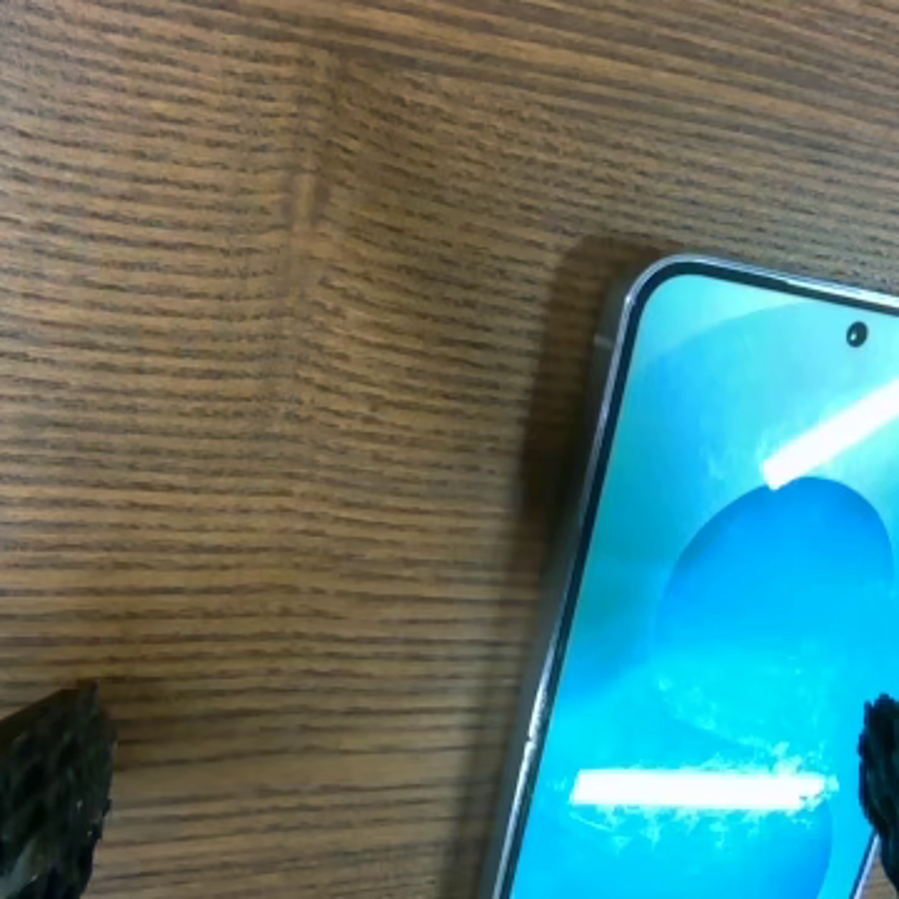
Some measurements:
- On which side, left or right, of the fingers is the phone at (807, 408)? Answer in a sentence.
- Horizontally, the phone at (807, 408) is offset from the gripper to the right.
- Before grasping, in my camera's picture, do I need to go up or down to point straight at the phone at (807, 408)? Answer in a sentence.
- Judging by the wrist camera, the tool tip reaches alignment with the phone at (807, 408) by moving up.
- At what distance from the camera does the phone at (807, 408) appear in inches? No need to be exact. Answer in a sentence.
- The z-distance from the camera to the phone at (807, 408) is 4 inches.
